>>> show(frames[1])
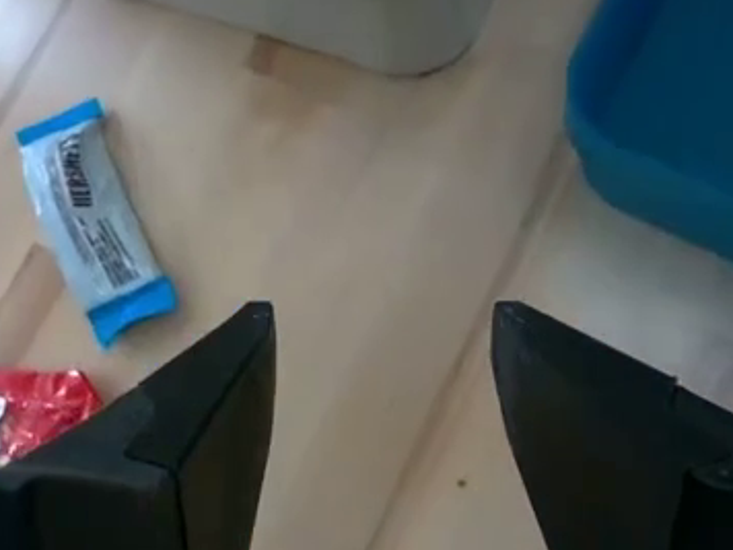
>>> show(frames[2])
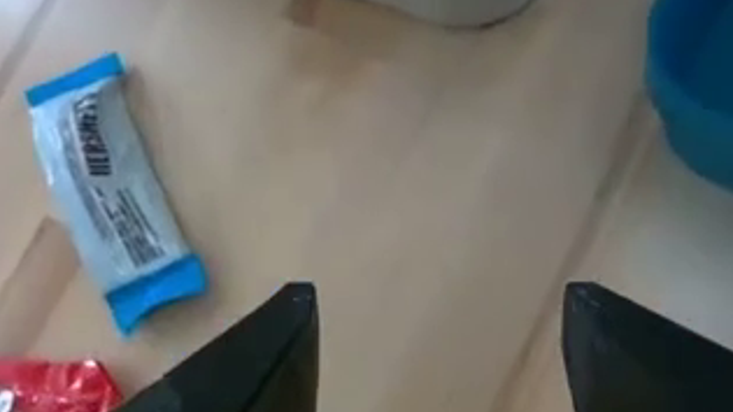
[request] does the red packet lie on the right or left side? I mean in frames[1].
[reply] left
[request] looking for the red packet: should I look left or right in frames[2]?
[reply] left
